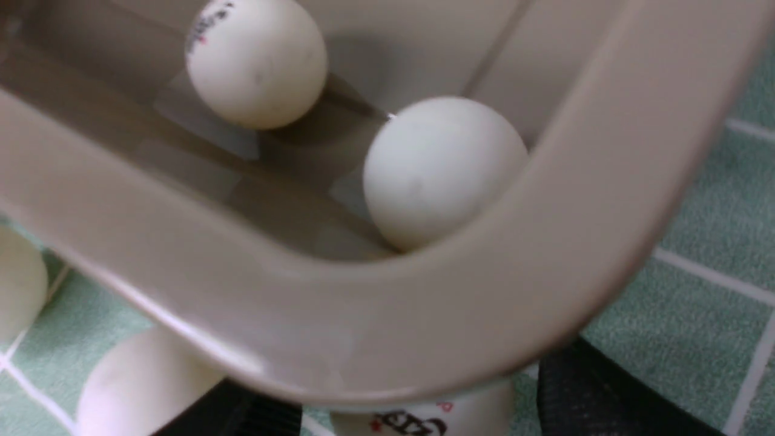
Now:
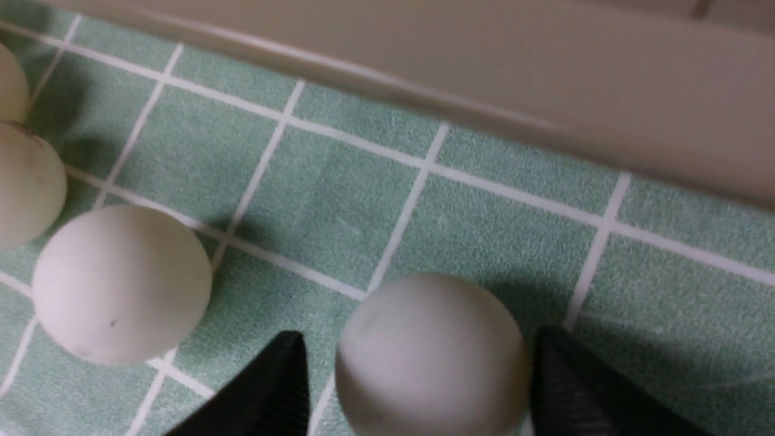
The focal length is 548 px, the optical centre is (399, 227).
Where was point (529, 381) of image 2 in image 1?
on the gripper
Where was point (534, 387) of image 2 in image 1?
on the gripper
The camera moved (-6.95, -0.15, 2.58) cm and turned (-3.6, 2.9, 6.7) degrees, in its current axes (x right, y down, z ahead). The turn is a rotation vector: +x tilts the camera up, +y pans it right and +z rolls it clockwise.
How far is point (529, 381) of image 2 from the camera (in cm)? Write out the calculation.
Same point in image 1: it moves with the camera, so can't triangulate
Depth by eye ≈ 10.6 cm
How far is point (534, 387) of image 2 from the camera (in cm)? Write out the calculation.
Same point in image 1: it moves with the camera, so can't triangulate
Depth by eye ≈ 10.5 cm
